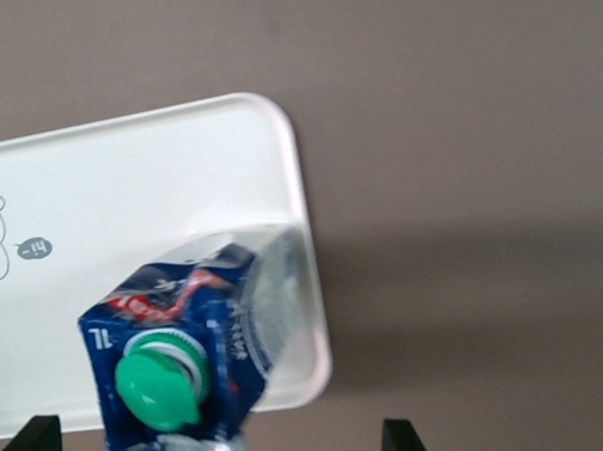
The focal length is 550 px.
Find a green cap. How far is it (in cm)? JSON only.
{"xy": [155, 387], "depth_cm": 19.9}
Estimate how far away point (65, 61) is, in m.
0.377
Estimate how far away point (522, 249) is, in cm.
35.8
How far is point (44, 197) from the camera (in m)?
0.393
